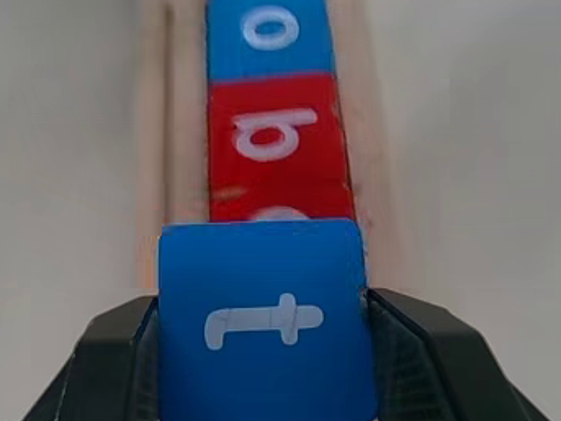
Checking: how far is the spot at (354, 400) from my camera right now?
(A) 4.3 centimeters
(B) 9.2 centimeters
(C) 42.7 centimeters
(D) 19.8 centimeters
B
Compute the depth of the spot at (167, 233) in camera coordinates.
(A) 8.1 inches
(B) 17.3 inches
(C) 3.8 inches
C
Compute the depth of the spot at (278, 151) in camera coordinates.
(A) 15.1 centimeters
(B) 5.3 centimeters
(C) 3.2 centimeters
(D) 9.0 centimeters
A
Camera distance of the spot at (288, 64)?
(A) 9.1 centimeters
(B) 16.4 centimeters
B
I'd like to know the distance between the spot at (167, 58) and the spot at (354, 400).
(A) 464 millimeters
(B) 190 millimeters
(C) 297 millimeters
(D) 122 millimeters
D
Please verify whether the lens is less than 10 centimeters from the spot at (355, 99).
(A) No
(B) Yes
A
